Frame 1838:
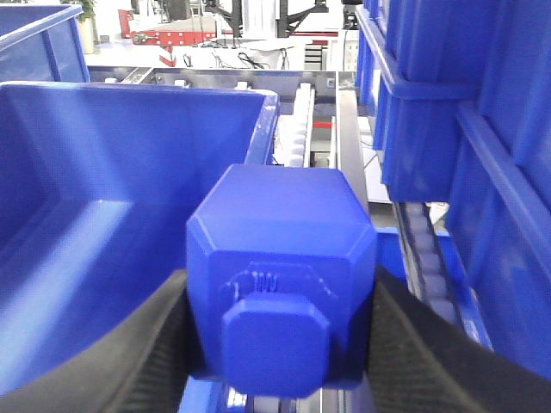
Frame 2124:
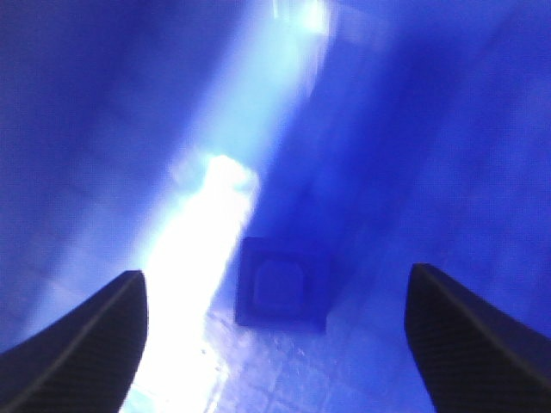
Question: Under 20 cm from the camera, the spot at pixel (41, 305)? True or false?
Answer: false

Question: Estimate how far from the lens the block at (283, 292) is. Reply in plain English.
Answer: About 19.7 cm from the camera.

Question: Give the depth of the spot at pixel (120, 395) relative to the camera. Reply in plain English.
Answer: 10.5 cm.

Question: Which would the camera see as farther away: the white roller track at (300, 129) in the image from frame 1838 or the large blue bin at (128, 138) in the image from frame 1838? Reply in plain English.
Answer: I'd go with the white roller track.

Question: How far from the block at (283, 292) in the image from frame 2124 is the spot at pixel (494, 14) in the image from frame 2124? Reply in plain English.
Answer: Straight line: 19.3 cm.

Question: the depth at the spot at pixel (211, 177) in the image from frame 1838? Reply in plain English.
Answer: Around 56.7 cm.

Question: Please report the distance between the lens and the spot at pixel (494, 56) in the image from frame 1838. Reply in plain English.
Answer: The depth is 41.8 cm.

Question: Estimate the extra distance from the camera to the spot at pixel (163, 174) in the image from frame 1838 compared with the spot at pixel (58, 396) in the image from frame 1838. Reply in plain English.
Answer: My estimate is 50.9 cm.

